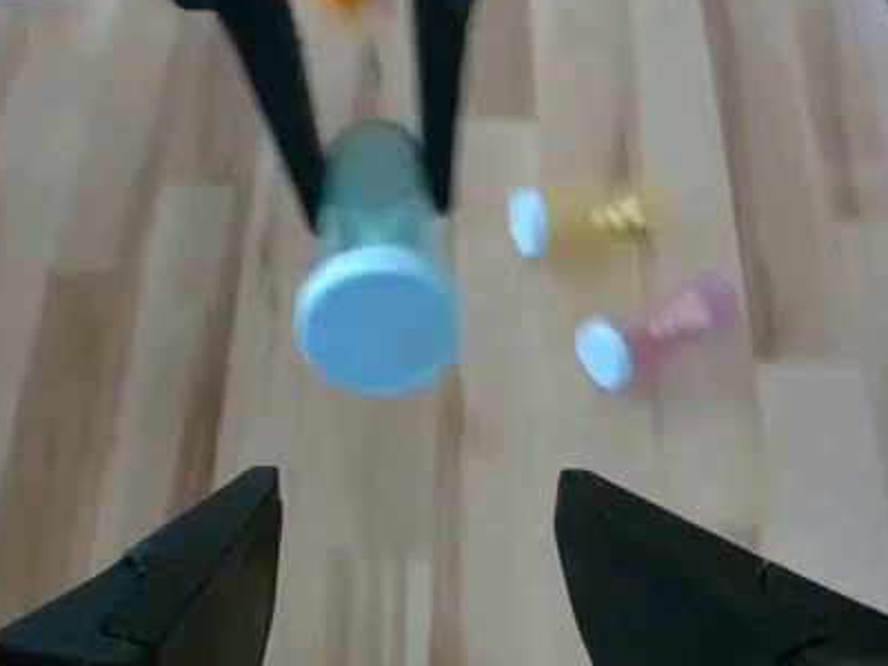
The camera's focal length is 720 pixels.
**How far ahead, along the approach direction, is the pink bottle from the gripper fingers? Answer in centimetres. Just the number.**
16.5

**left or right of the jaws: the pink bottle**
right

